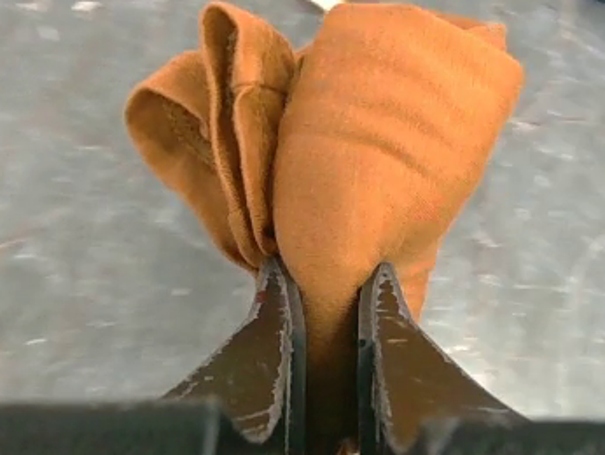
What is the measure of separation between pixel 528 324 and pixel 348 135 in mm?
217

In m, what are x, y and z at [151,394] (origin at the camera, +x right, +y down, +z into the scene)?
(-0.063, 0.070, 0.297)

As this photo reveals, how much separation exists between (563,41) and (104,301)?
0.27 meters

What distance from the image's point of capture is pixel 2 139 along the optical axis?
1.064 feet

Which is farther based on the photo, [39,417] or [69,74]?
[69,74]

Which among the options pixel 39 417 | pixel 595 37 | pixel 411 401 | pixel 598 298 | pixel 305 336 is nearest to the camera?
pixel 39 417

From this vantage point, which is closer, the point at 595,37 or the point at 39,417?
the point at 39,417

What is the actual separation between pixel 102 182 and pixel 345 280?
0.720 feet

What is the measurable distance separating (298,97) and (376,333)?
6.2 centimetres

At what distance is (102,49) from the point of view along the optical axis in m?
0.34

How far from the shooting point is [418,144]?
13.7 centimetres

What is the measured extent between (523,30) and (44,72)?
0.25 meters

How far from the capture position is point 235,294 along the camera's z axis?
312mm

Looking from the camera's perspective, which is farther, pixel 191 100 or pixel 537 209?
pixel 537 209

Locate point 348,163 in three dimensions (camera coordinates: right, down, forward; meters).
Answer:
(0.009, -0.012, 0.132)

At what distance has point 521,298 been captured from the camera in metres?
0.32

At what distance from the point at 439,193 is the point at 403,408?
0.07 meters

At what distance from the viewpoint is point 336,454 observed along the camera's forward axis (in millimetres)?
129

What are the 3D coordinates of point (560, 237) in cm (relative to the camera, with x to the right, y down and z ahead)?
(12.8, 0.5, 33.2)

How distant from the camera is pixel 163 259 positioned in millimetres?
314

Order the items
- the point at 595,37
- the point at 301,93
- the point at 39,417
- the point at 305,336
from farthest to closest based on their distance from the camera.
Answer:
the point at 595,37 → the point at 301,93 → the point at 305,336 → the point at 39,417

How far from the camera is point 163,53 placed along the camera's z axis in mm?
344

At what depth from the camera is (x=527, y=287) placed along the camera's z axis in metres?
0.32
